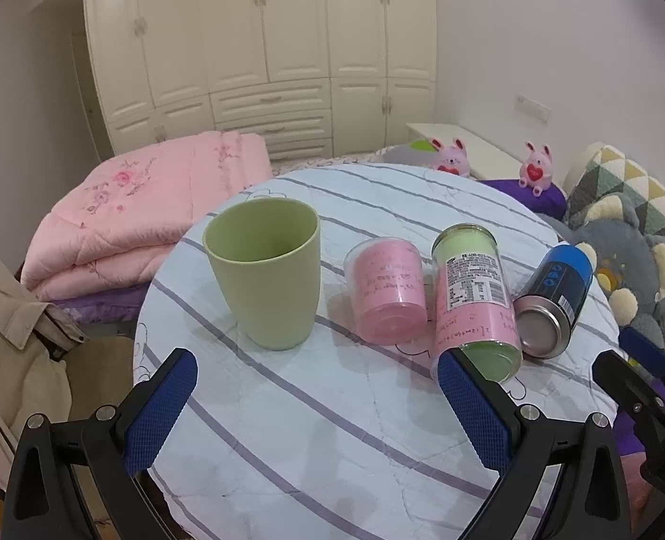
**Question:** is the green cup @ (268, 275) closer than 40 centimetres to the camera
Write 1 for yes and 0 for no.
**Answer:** 1

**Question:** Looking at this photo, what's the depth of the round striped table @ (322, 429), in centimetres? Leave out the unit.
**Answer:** 17.8

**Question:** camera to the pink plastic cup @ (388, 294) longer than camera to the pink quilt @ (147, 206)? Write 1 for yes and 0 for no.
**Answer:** 0

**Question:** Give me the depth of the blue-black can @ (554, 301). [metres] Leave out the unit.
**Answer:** 0.178

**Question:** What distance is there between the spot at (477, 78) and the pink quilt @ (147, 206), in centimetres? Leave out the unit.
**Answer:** 181.0

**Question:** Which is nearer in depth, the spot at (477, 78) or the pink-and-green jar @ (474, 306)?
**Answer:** pink-and-green jar @ (474, 306)

